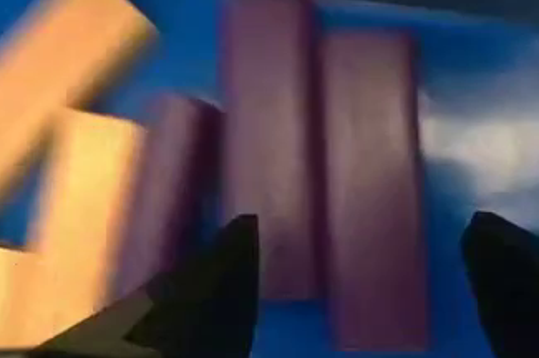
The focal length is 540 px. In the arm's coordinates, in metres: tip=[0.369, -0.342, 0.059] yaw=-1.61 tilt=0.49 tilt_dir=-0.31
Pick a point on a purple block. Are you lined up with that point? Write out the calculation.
Purple block: at (375, 256)
Spot straight below the gripper: (350, 234)
Gap right in the image ≈ 0.006 m
Gap up in the image ≈ -0.005 m
Image right, in the arm's axes = (cos(yaw), sin(yaw)) = (cos(-1.61), sin(-1.61)) = (-0.039, -0.999)
Image up, in the arm's axes = (-sin(yaw), cos(yaw)) = (0.999, -0.039)
Move = gap right × image right + gap up × image up = 0.006 × (-0.039, -0.999) + (-0.005) × (0.999, -0.039) = (-0.005, -0.006) m
Goal = tip + move = (0.369, -0.342) + (-0.005, -0.006) = (0.364, -0.348) m
Length of the move = √((-0.005)² + (-0.006)²) = 0.008 m
Lined up (within 0.02 m)? 0.008 < 0.02, so yes
